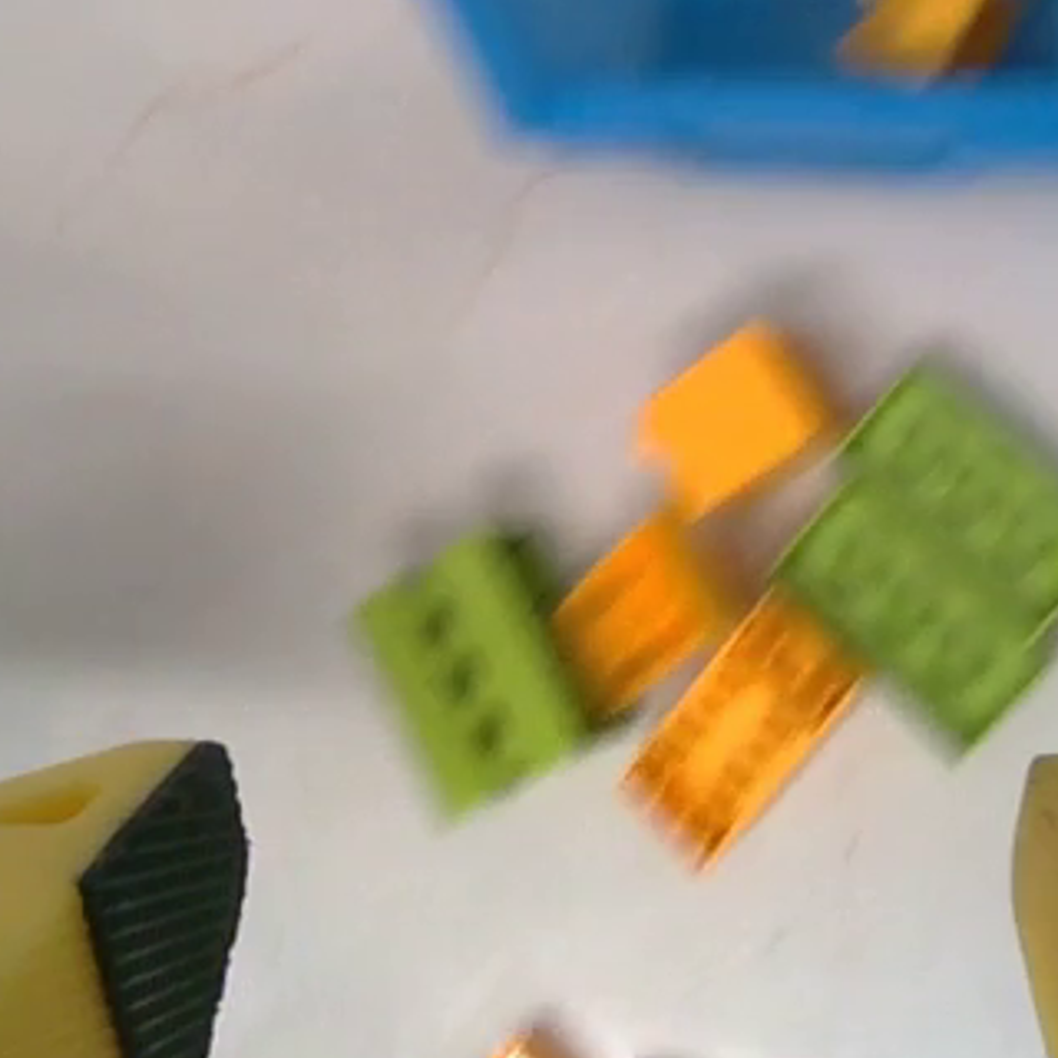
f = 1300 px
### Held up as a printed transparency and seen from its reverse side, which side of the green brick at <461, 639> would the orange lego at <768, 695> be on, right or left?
left

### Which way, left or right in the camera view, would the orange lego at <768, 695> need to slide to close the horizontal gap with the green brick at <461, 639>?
left

